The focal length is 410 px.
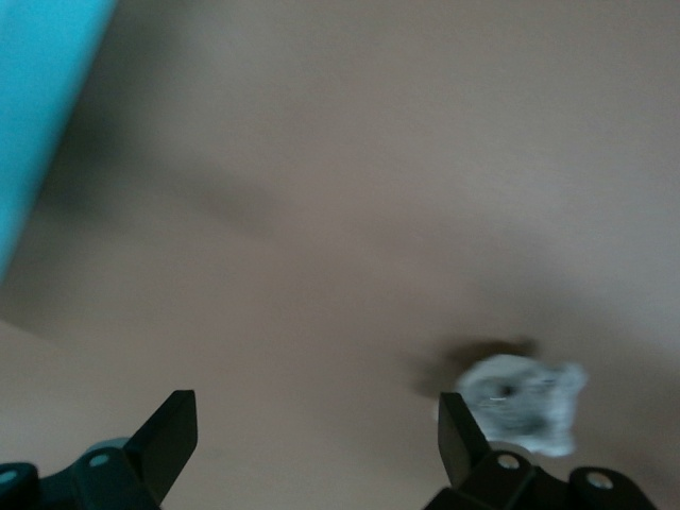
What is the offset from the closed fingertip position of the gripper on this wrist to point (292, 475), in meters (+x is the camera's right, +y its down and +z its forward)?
(-0.042, 0.163, 0.263)

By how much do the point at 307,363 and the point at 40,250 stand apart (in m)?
0.25

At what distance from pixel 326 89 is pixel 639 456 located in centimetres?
48.1

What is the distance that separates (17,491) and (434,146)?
12.12 inches

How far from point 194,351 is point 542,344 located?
0.32m

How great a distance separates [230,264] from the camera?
13.85 inches

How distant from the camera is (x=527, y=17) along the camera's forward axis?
29.7cm

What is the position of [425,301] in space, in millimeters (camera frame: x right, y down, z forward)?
(73, 37, 367)

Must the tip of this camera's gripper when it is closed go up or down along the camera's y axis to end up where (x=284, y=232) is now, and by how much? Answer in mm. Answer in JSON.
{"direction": "up", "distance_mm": 85}

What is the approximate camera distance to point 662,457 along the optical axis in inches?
16.97

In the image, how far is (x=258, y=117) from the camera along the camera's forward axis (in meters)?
0.32

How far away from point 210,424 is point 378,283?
0.22 metres

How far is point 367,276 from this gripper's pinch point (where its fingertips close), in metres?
0.20

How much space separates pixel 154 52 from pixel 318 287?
0.22 m

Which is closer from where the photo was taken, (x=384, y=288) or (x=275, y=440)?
(x=384, y=288)

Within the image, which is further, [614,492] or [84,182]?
[84,182]

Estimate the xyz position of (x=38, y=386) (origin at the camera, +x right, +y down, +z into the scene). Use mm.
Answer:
(-288, 120, 386)

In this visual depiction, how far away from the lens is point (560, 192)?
1.111 ft

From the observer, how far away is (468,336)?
0.38 meters

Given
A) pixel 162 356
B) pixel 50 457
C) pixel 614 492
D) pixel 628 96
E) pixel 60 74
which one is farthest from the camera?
pixel 50 457

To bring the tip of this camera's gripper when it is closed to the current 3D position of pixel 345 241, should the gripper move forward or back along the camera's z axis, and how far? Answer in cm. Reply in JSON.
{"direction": "forward", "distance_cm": 18.4}

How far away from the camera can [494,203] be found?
340 millimetres

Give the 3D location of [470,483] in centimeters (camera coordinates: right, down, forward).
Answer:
(3.0, 5.4, 9.8)

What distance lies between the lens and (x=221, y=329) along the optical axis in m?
0.37

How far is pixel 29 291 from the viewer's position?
0.35m

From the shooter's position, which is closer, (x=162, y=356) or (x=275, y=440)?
(x=162, y=356)

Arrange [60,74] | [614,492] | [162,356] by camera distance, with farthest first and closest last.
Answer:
1. [162,356]
2. [60,74]
3. [614,492]
